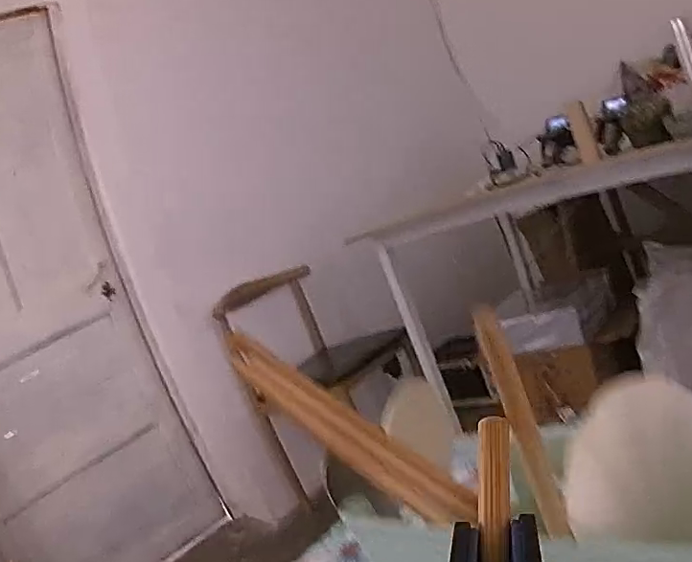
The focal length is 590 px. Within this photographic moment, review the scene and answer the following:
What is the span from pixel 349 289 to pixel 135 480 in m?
0.968

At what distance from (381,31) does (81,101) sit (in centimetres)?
128.5

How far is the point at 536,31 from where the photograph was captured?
89.41 inches

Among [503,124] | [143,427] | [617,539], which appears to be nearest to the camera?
[617,539]

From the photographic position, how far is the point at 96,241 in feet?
5.949

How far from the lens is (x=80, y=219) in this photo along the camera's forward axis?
1.788 m

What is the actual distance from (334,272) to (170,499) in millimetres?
943

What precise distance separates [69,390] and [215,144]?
88.8 centimetres

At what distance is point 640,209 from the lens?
6.629 feet

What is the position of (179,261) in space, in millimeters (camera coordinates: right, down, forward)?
(-507, -72, 1754)

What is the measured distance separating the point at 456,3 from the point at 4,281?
2.179 m

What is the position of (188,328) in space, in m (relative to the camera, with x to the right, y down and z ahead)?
(-0.476, 0.126, 1.730)

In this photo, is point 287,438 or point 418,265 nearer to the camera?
point 287,438

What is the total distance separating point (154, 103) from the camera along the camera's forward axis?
1.787 meters

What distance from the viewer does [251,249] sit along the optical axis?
189.0 centimetres

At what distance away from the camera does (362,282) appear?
6.931ft

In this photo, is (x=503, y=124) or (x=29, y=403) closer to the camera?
(x=29, y=403)

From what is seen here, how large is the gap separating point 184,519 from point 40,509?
0.504 m

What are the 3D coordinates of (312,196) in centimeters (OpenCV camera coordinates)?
(-12.2, -29.5, 206.0)

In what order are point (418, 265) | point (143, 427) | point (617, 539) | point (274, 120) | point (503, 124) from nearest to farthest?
point (617, 539) < point (143, 427) < point (274, 120) < point (418, 265) < point (503, 124)

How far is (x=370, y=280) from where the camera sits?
83.96 inches

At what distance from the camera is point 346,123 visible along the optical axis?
7.246ft

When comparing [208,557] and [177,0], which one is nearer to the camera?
[208,557]
